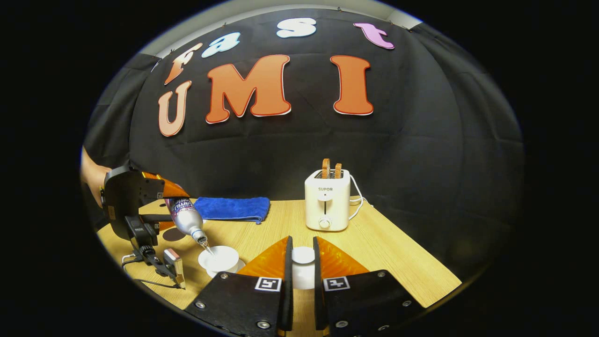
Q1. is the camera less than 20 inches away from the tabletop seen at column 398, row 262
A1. Yes.

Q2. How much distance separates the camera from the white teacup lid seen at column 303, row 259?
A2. ~4.3 inches.

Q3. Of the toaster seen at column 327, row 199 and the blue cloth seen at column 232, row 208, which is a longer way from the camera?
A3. The blue cloth.

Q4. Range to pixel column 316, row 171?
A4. ~20.9 inches.

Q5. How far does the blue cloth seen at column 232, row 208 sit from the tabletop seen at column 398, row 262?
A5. ~21.9 inches.

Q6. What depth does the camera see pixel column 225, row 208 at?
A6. ~20.2 inches.

